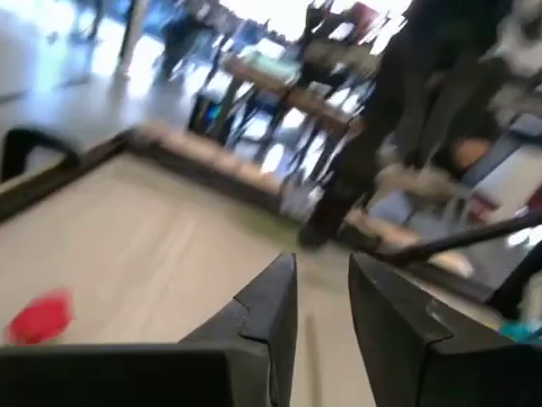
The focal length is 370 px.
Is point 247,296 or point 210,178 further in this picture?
point 210,178

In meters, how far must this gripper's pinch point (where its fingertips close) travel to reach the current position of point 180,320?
0.298

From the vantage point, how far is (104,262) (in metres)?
0.395

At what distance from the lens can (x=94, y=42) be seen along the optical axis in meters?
3.677

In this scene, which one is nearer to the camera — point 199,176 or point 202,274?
point 202,274

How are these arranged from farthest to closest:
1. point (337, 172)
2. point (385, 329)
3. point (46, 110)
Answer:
point (46, 110) > point (337, 172) > point (385, 329)

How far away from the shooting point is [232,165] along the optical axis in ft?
2.345

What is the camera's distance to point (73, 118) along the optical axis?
7.633 feet

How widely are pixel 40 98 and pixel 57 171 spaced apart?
7.580 ft

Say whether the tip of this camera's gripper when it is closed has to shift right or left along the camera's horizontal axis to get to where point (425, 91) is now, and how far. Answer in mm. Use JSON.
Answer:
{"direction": "right", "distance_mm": 82}

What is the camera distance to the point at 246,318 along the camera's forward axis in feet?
0.219

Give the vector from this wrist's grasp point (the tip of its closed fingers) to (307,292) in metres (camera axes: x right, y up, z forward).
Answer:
(0.034, -0.099, 0.379)

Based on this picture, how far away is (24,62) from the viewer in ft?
8.827

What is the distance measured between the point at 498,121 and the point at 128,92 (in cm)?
322.4

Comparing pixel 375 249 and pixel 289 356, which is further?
pixel 375 249

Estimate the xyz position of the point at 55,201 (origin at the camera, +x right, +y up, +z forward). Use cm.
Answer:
(-25.5, 0.2, 44.5)

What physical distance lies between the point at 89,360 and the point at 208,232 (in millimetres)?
484

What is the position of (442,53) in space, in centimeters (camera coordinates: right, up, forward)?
(10.8, 9.4, 22.5)

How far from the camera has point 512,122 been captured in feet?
0.739

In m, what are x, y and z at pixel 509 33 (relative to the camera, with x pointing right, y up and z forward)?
(0.149, 0.106, 0.220)

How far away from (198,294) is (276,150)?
2482 mm

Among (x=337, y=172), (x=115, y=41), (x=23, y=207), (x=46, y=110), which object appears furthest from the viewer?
(x=115, y=41)

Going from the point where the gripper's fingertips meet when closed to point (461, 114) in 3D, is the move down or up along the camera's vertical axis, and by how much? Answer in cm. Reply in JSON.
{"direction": "up", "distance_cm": 7.4}

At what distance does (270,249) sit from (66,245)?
26.0cm

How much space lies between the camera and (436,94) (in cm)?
22.4

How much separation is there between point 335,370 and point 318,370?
22 mm

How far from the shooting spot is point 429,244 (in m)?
0.614
